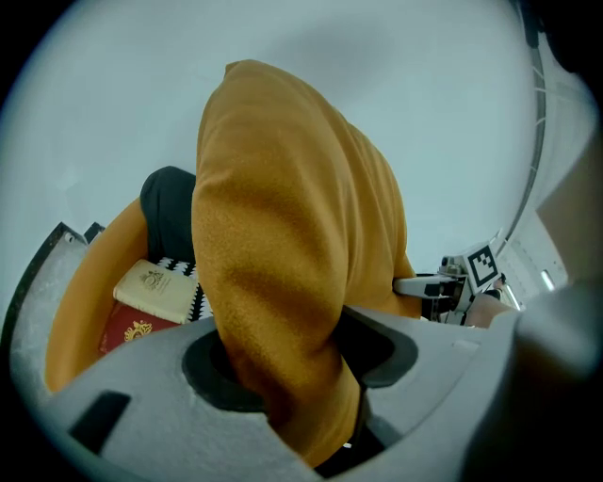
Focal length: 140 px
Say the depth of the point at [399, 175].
47.6 cm
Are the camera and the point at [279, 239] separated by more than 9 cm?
nope
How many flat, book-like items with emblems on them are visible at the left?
Two book-like items
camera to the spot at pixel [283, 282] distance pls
5.8 cm
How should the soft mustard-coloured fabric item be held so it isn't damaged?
Grip gently, without snagging the fabric
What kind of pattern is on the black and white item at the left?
Zigzag
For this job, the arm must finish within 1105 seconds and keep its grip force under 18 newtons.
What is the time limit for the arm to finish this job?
The arm must finish within 1105 seconds.
